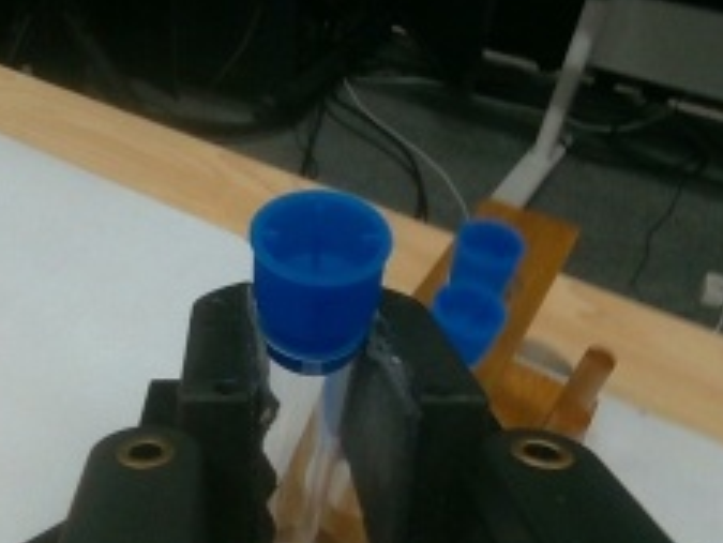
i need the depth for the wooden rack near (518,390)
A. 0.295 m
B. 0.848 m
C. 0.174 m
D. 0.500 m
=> A.
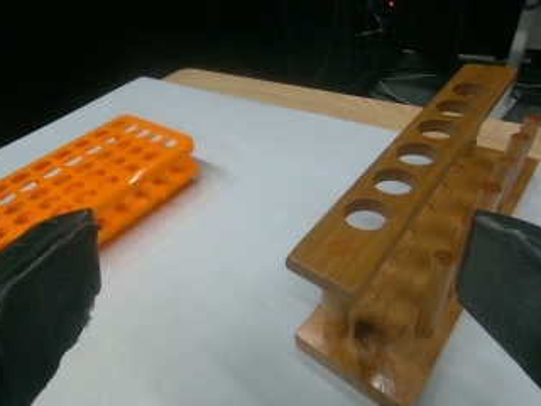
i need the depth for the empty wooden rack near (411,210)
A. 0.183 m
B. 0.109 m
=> A.
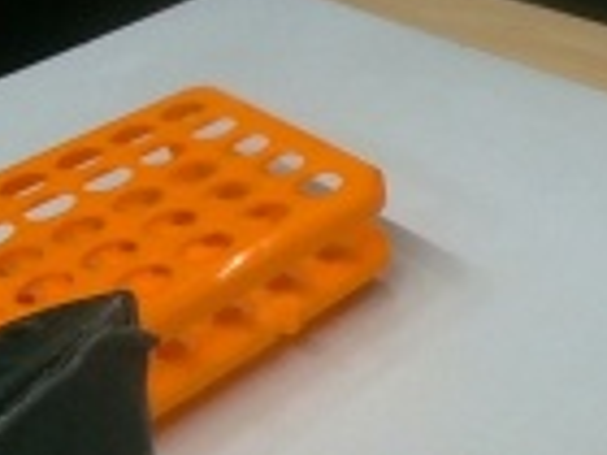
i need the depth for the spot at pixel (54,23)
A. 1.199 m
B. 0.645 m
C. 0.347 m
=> A.
